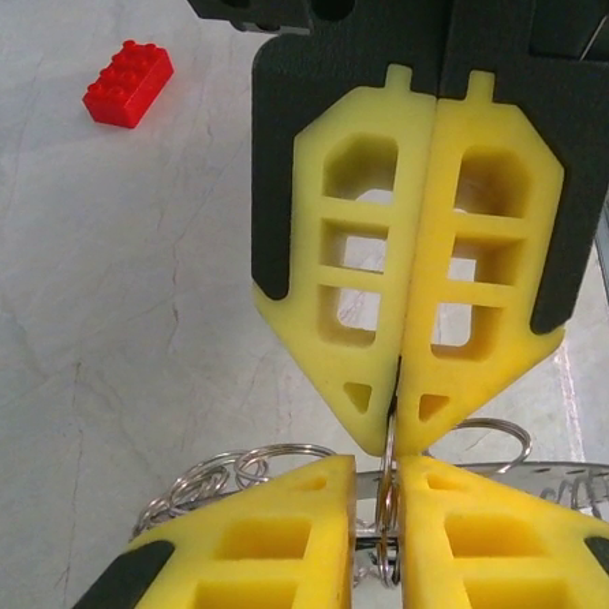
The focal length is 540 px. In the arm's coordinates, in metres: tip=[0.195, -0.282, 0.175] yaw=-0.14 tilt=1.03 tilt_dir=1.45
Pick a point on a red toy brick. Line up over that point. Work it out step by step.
Red toy brick: pixel (129, 83)
Spot straight below the gripper: (384, 571)
Gap right in the picture ≈ -0.167 m
Gap up in the picture ≈ 0.288 m
Picture right, in the arm's axes = (cos(yaw), sin(yaw)) = (cos(-0.14), sin(-0.14)) = (0.990, -0.140)
Picture up, in the arm's axes = (-sin(yaw), cos(yaw)) = (0.140, 0.990)
Move = gap right × picture right + gap up × picture up = -0.167 × (0.990, -0.140) + 0.288 × (0.140, 0.990) = (-0.125, 0.308) m
Goal = tip + move = (0.195, -0.282) + (-0.125, 0.308) = (0.070, 0.026) m
Distance to move = √((-0.125)² + 0.308²) = 0.332 m
Lined up before the move (within 0.02 m)? 0.332 ≥ 0.02, so no
